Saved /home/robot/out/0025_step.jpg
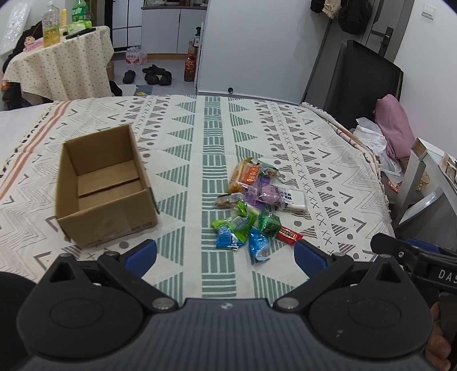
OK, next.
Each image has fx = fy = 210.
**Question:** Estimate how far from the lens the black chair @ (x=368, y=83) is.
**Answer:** 0.65 m.

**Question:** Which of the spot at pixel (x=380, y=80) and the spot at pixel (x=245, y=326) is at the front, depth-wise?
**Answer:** The spot at pixel (x=245, y=326).

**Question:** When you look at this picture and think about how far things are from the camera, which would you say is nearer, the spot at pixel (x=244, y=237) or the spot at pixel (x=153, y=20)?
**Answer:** The spot at pixel (x=244, y=237).

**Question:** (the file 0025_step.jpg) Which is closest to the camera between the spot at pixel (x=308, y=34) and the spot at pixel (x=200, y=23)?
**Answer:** The spot at pixel (x=308, y=34).

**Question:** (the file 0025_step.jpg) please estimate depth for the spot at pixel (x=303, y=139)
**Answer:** 0.60 m.

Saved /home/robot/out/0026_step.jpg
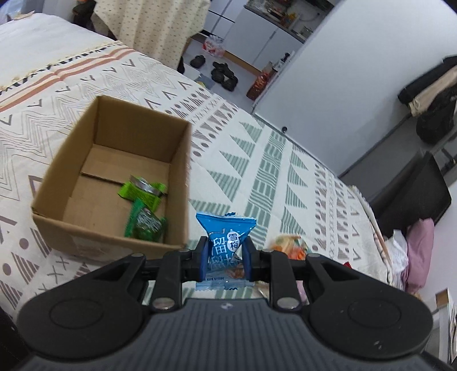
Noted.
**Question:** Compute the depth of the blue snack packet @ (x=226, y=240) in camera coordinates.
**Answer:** 0.14 m.

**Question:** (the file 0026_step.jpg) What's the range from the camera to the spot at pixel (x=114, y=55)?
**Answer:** 0.49 m.

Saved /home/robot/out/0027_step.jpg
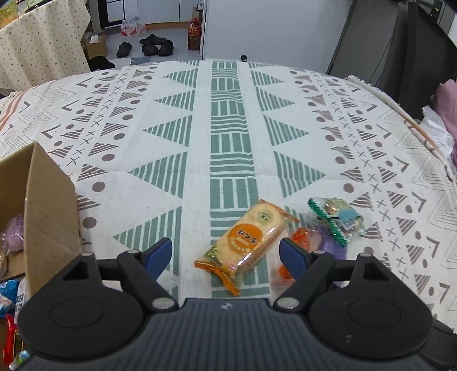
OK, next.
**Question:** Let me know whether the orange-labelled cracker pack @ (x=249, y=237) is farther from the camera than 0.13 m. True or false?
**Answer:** True.

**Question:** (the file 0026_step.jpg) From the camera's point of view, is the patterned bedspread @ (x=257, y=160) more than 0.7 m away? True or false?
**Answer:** False.

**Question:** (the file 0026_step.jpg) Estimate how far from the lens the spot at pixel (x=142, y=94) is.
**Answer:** 0.45 m.

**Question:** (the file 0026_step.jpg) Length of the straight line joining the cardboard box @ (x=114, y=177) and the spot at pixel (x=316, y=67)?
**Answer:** 1.43 m.

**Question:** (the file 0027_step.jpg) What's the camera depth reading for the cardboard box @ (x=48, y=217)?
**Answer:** 0.12 m.

